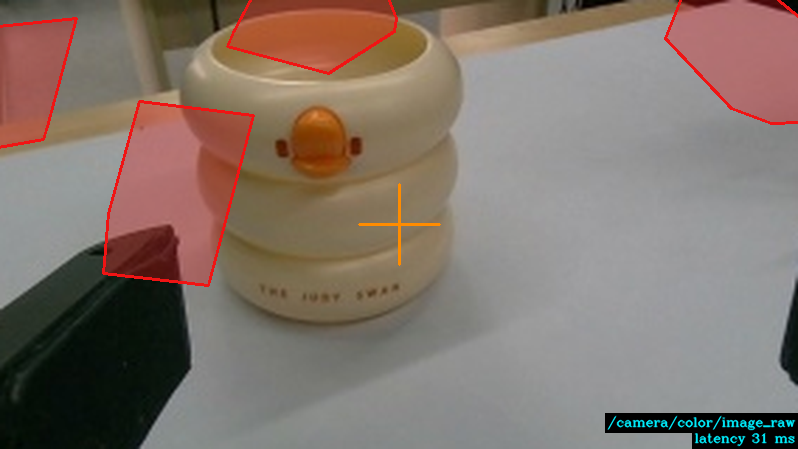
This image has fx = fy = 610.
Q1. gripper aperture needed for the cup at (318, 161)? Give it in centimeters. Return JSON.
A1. {"result_cm": 9.7}

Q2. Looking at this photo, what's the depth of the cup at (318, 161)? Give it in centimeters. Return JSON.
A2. {"result_cm": 19.0}

